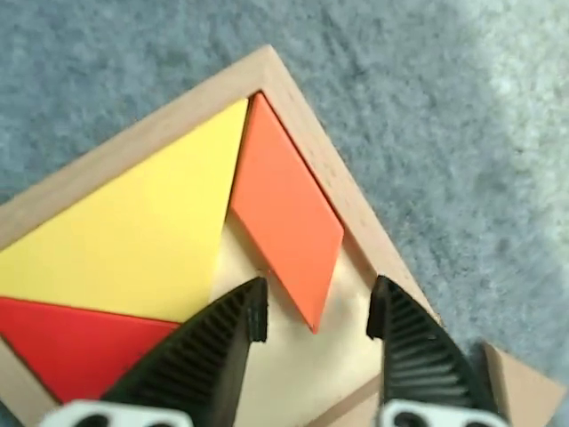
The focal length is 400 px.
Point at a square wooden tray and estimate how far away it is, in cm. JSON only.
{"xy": [302, 124], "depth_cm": 12.0}
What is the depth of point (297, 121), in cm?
11.9
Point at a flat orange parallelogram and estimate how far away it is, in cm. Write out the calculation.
Pixel: (284, 214)
Edges: (251, 235), (321, 191)
Apparent size = sqrt((321 - 251)^2 + (235 - 191)^2) = 83 px
Real size: about 2.5 cm
Depth = focal length * real size / apparent size = 400 * 2.5 / 83 = 12.0 cm
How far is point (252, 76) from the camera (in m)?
0.116
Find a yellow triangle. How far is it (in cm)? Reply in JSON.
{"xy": [134, 231], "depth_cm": 11.4}
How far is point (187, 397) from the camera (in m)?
0.079
